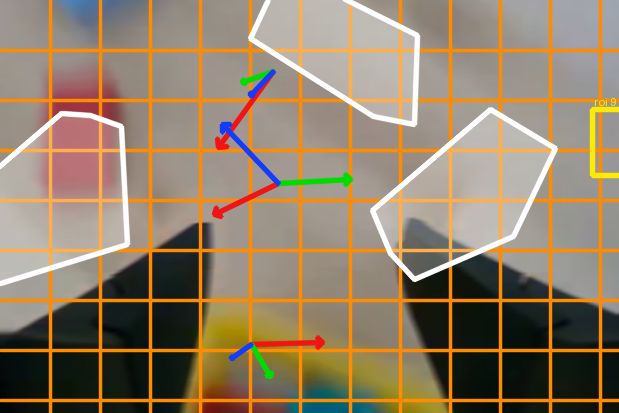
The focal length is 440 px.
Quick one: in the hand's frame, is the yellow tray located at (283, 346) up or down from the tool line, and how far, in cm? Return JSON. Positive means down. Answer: {"down_cm": 9.8}
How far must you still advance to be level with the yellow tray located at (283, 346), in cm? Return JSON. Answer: {"value_cm": 7.0}
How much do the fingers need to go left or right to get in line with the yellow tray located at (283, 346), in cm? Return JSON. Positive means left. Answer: {"left_cm": 0.3}
